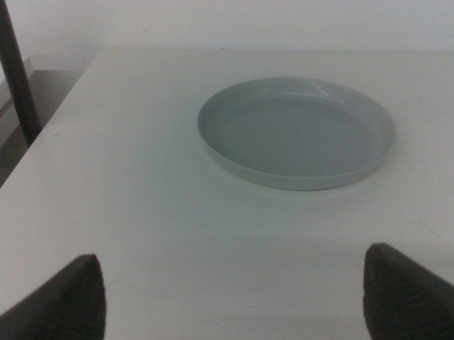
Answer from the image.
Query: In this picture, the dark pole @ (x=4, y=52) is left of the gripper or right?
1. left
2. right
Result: 1
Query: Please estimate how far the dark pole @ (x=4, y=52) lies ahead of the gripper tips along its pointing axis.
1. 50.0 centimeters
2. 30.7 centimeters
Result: 2
